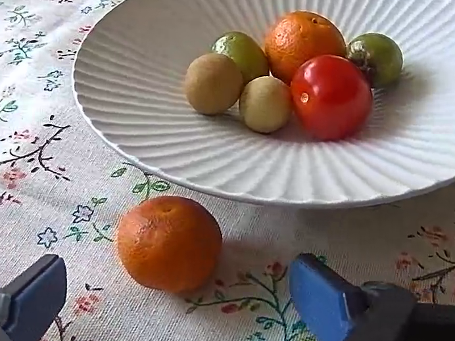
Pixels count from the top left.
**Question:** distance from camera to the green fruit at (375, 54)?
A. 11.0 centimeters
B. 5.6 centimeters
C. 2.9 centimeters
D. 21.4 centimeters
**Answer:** D. 21.4 centimeters

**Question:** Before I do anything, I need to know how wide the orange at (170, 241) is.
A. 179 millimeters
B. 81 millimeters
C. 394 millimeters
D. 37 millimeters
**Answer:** D. 37 millimeters

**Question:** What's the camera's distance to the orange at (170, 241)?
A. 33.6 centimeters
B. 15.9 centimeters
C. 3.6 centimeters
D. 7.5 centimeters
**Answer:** B. 15.9 centimeters

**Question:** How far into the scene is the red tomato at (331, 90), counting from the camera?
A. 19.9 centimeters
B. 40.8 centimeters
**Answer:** A. 19.9 centimeters

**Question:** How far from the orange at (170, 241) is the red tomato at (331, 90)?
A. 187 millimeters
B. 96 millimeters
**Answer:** B. 96 millimeters

